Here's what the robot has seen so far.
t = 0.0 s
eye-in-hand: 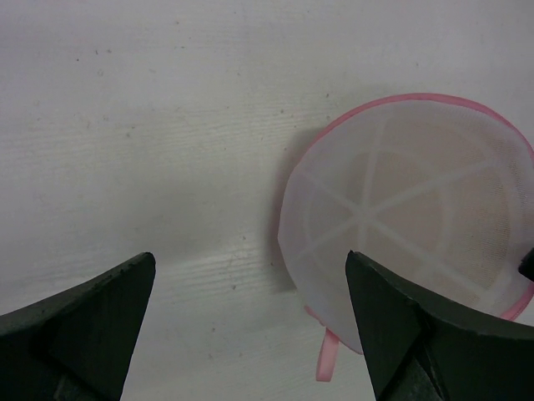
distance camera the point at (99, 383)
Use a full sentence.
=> The z-distance from the camera to the point at (99, 383) is 9.8 centimetres.
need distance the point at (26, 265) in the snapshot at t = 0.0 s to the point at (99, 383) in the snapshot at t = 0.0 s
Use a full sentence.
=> Taking depth into account, the point at (26, 265) in the snapshot at t = 0.0 s and the point at (99, 383) in the snapshot at t = 0.0 s are 15.8 centimetres apart.
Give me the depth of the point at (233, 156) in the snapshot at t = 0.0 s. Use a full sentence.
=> From where the picture was taken, the point at (233, 156) in the snapshot at t = 0.0 s is about 25.1 centimetres away.
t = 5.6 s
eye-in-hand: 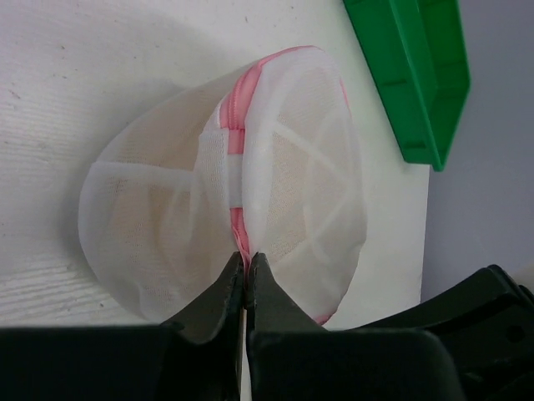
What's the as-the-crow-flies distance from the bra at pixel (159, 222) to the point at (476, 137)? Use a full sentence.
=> The actual distance between the bra at pixel (159, 222) and the point at (476, 137) is close to 69.8 centimetres.
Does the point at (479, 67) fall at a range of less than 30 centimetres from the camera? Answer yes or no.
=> no
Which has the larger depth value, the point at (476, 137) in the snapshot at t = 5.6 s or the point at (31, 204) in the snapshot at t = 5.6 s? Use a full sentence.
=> Between the point at (476, 137) in the snapshot at t = 5.6 s and the point at (31, 204) in the snapshot at t = 5.6 s, the more distant from the lens is the point at (476, 137) in the snapshot at t = 5.6 s.
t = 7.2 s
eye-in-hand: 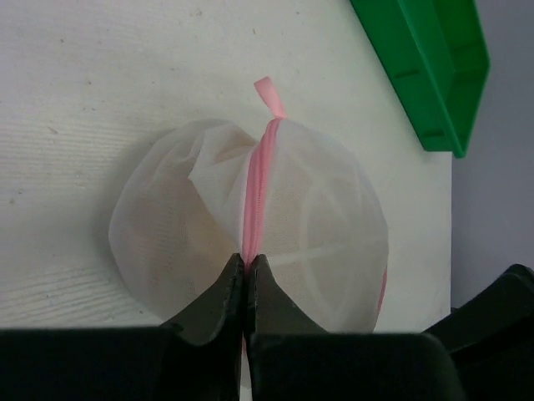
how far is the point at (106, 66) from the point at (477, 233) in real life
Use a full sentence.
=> The actual distance between the point at (477, 233) and the point at (106, 66) is close to 73.1 centimetres.
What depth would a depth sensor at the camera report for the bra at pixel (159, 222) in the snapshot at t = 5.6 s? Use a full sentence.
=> The z-distance from the camera to the bra at pixel (159, 222) in the snapshot at t = 5.6 s is 17.4 centimetres.
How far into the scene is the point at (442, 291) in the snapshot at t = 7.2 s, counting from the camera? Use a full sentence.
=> Along the camera's viewing axis, the point at (442, 291) in the snapshot at t = 7.2 s is 65.4 centimetres out.
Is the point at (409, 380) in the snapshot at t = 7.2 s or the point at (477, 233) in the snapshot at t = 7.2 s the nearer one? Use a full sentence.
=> Looking at the point at (409, 380) in the snapshot at t = 7.2 s and the point at (477, 233) in the snapshot at t = 7.2 s, the camera sits closer to the point at (409, 380) in the snapshot at t = 7.2 s.
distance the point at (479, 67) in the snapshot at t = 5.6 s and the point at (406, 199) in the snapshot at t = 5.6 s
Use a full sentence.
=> A string stretched from the point at (479, 67) in the snapshot at t = 5.6 s to the point at (406, 199) in the snapshot at t = 5.6 s would measure 32.9 centimetres.
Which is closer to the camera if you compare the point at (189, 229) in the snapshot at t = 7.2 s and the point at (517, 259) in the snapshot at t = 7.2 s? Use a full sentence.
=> Out of the point at (189, 229) in the snapshot at t = 7.2 s and the point at (517, 259) in the snapshot at t = 7.2 s, closest to the camera is the point at (189, 229) in the snapshot at t = 7.2 s.
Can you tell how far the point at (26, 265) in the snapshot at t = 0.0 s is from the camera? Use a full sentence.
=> The range from the camera to the point at (26, 265) in the snapshot at t = 0.0 s is 21.1 centimetres.
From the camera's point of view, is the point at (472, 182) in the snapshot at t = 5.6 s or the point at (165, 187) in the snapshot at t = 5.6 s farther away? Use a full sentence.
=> Between the point at (165, 187) in the snapshot at t = 5.6 s and the point at (472, 182) in the snapshot at t = 5.6 s, the object deeper in the scene is the point at (472, 182) in the snapshot at t = 5.6 s.
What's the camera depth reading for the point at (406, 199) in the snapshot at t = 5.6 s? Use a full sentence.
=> Seen from the camera, the point at (406, 199) in the snapshot at t = 5.6 s lies at a depth of 60.0 centimetres.
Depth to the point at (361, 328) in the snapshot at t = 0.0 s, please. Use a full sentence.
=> The estimated depth of the point at (361, 328) in the snapshot at t = 0.0 s from the camera is 12.8 centimetres.
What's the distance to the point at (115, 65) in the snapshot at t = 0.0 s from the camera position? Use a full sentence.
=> From the lens, the point at (115, 65) in the snapshot at t = 0.0 s is about 22.2 centimetres away.
